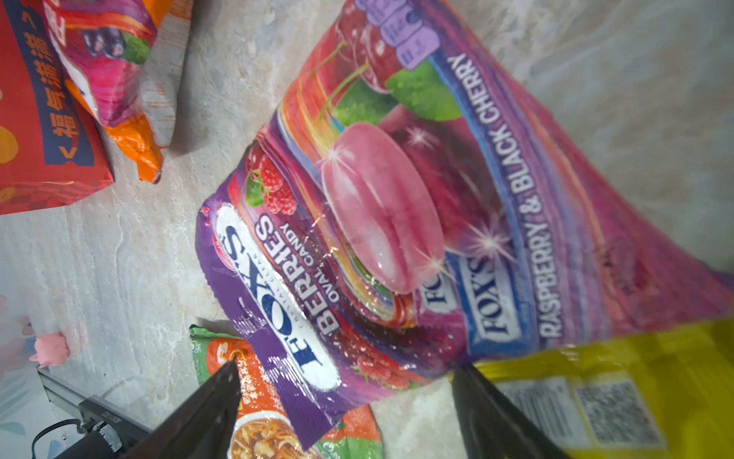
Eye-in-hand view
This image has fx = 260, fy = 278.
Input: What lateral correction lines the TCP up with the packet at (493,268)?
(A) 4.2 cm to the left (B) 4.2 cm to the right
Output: (B)
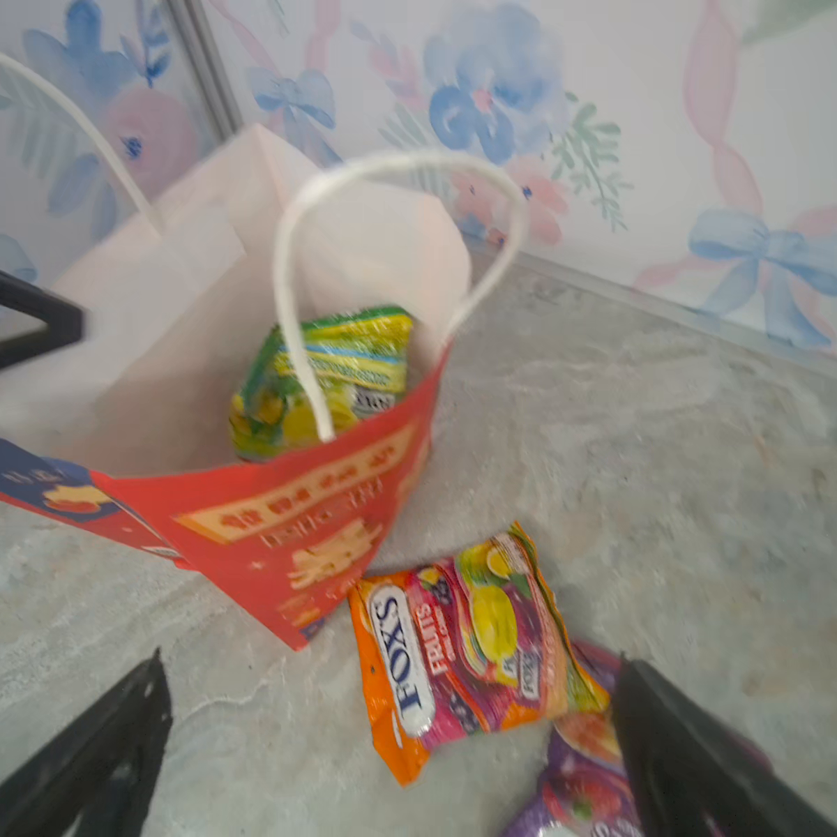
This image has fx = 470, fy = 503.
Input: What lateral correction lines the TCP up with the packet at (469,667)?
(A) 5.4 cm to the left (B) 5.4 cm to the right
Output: (B)
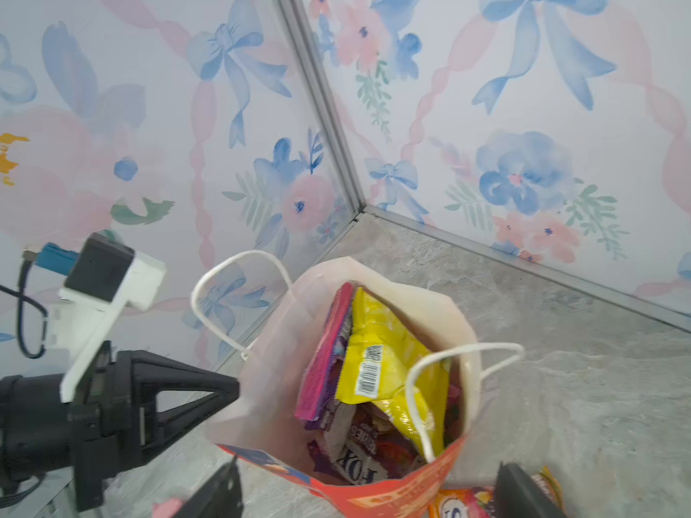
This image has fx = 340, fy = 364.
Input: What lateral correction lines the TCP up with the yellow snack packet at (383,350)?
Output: 1.5 cm to the right.
